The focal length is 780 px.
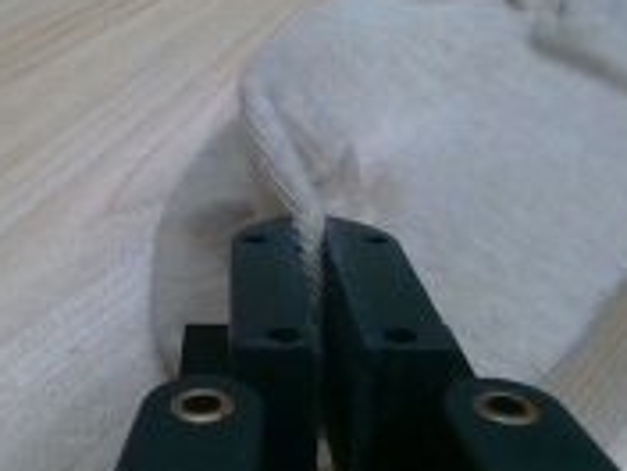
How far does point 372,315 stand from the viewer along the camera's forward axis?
82 mm

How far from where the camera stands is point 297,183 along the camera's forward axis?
111 millimetres

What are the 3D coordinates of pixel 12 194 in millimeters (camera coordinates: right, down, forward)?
(-67, -9, 165)

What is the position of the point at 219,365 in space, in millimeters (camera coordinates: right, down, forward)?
(-10, 14, 84)

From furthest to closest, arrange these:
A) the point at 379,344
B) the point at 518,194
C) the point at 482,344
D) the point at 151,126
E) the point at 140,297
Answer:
the point at 151,126
the point at 140,297
the point at 518,194
the point at 482,344
the point at 379,344

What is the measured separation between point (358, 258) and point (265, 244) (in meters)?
0.01

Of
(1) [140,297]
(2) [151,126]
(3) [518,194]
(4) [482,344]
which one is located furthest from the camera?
(2) [151,126]

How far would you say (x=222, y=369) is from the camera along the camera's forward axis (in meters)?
0.08

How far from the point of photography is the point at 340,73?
0.14m

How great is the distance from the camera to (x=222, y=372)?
0.08 m

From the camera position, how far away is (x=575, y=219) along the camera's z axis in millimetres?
134

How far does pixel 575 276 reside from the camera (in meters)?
0.13

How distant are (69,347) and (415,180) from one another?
0.07 meters

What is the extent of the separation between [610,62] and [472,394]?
10.8cm

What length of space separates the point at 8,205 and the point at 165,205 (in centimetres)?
3.4

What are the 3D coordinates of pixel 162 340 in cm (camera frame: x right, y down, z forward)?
(-3.0, 2.1, 15.1)

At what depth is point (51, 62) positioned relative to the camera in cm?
18.8

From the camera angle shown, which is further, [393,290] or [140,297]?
[140,297]

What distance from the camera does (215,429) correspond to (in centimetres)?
6.8

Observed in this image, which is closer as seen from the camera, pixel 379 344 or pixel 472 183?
pixel 379 344

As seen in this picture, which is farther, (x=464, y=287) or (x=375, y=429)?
(x=464, y=287)
